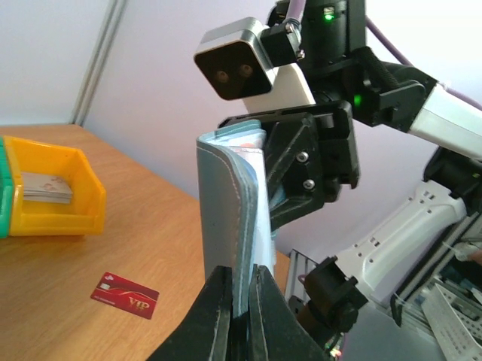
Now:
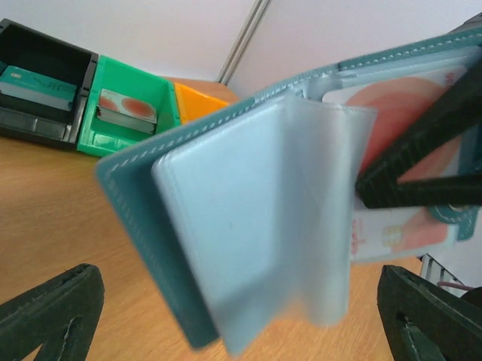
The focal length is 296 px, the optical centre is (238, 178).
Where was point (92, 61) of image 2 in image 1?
out of view
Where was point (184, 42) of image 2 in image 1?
[18, 86]
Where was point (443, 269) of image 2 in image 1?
[307, 259]
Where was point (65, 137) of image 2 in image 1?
out of view
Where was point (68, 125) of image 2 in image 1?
out of view
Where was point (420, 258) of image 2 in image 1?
[288, 255]
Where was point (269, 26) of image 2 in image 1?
[117, 64]
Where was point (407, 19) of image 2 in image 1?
hidden
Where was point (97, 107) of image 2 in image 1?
out of view
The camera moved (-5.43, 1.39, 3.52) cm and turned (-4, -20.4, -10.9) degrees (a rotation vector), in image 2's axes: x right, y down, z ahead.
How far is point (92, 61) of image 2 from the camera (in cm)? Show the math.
Match in image 1: out of view, so can't triangulate
Estimated depth ≈ 43.3 cm
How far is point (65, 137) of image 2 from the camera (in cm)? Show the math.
Match in image 1: out of view, so can't triangulate
Estimated depth ≈ 35.2 cm
